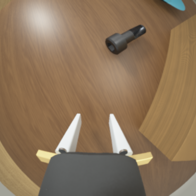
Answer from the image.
**Question:** What depth does the camera see the bolt near (120, 40) at?
**Answer:** 88 mm

**Question:** The box near (185, 93) or pixel (77, 4): which one is nearer the camera?
**Answer:** the box near (185, 93)

**Question:** How much is the distance from the bolt near (120, 40) to pixel (77, 4)?
**Answer:** 115 mm

**Question:** What's the camera depth reading for pixel (63, 13)?
**Answer:** 100 mm

